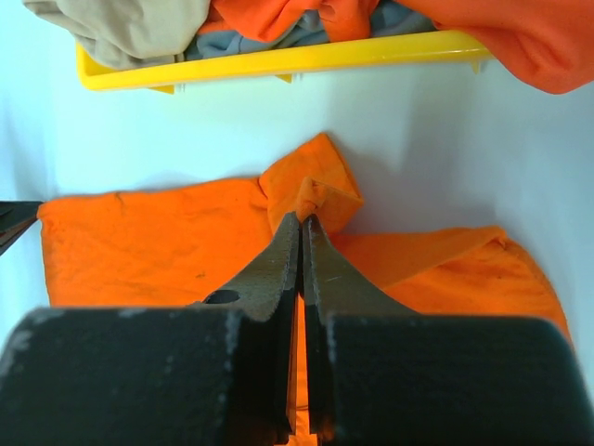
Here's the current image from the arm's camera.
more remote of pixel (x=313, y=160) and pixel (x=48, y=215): pixel (x=48, y=215)
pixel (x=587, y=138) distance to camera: 20.3 cm
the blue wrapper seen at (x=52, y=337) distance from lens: not visible
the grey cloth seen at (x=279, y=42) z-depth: 20.7 cm
